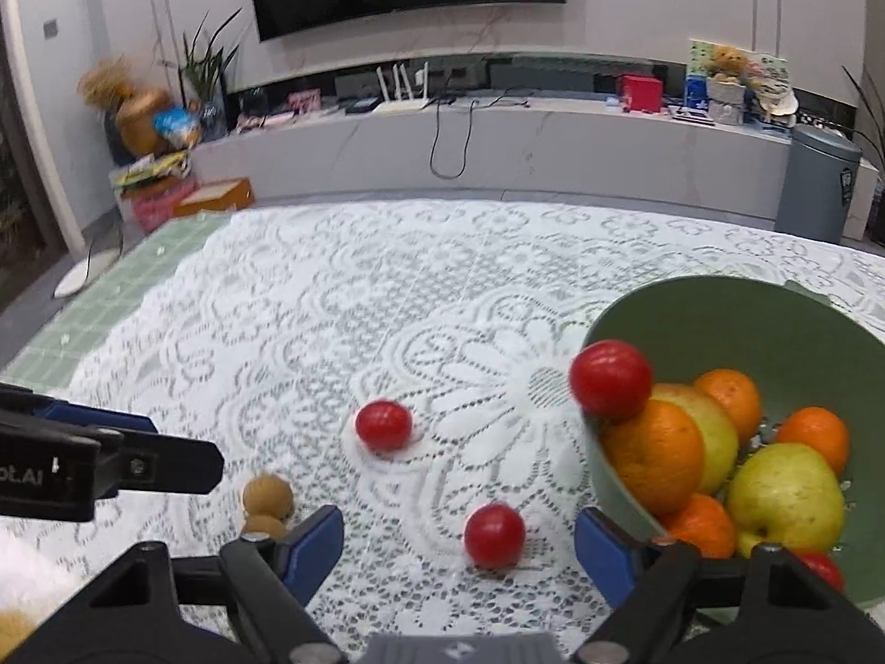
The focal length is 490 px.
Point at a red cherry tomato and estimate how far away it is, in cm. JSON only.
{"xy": [611, 378], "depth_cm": 16.6}
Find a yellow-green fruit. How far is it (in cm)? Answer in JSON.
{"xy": [786, 496], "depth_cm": 17.1}
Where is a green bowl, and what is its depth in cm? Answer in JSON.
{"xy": [804, 355], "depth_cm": 24.2}
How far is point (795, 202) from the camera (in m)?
1.229
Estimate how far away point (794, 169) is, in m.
1.185
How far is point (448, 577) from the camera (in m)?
0.226
